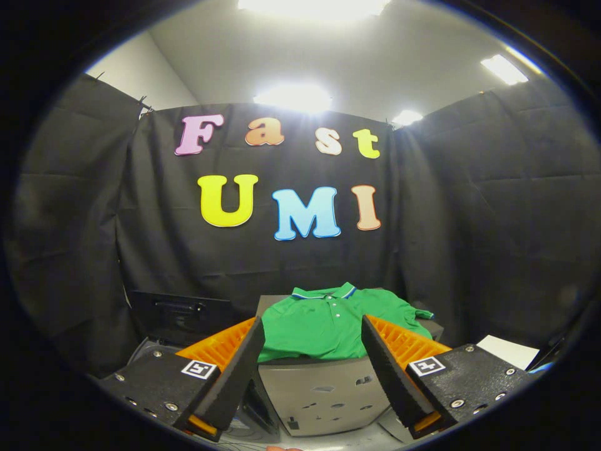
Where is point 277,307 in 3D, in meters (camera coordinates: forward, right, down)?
(0.433, -0.055, 0.213)

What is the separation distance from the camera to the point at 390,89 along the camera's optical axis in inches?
72.84

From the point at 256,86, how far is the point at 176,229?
217.1 cm

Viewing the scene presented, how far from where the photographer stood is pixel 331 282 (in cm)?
106.6

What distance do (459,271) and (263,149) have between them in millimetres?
1314

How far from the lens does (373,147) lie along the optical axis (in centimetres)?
123.4

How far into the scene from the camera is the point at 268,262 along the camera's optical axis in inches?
40.41

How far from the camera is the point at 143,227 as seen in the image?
805 mm

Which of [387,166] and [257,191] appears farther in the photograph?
[387,166]

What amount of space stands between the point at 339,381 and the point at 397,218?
3.654 feet

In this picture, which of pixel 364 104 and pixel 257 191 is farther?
pixel 364 104

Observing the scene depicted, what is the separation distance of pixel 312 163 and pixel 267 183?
28.8cm

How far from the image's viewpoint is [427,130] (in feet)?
3.366

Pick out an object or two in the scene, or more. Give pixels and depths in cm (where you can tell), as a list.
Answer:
- blue-and-white trimmed collar [347, 290]: 52.2 cm
- bar-shaped handle [180, 308]: 48.4 cm
- boxy grey-and-silver washing machine [322, 391]

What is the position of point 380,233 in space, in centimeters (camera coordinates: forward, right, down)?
(115.0, 47.5, 5.5)

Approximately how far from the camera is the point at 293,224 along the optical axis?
1075mm

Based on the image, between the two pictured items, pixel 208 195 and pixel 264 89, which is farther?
pixel 264 89

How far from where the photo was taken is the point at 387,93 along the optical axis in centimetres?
193.6
